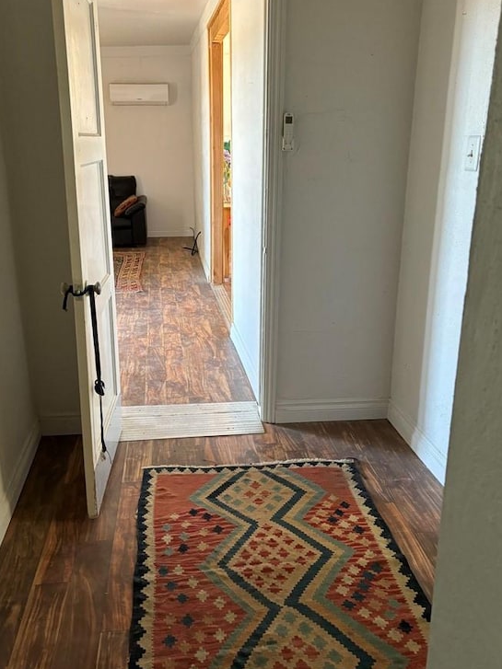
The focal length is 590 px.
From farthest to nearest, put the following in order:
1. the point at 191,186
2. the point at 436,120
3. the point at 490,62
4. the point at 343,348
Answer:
the point at 191,186 > the point at 343,348 > the point at 436,120 > the point at 490,62

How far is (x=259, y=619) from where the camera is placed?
178 cm

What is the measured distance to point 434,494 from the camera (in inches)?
95.8

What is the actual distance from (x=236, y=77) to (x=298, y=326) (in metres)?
1.79

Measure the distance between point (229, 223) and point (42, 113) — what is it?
3.29 meters

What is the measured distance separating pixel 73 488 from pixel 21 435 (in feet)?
1.07

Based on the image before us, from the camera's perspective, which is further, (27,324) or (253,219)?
(253,219)

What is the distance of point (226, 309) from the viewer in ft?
16.0

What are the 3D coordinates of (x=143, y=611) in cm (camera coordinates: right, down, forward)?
(-33, 85, 181)

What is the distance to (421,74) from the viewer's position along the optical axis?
8.28 ft

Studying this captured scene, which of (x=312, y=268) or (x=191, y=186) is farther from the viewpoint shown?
(x=191, y=186)

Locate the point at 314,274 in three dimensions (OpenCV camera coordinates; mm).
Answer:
(301, -285, 2805)

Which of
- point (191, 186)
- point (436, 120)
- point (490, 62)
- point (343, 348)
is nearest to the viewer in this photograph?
point (490, 62)

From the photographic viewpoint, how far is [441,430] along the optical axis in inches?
98.2

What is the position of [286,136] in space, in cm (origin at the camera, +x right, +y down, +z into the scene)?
(15, -87, 256)

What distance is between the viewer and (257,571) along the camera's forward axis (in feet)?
6.50

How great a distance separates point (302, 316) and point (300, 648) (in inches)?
60.2

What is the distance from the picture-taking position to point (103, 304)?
243 centimetres

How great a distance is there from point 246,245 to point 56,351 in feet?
4.52

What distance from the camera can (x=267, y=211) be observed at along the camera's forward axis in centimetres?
268

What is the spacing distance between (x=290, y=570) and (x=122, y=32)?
617 centimetres

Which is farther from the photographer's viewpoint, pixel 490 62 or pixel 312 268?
pixel 312 268

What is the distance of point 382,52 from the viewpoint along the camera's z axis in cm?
253
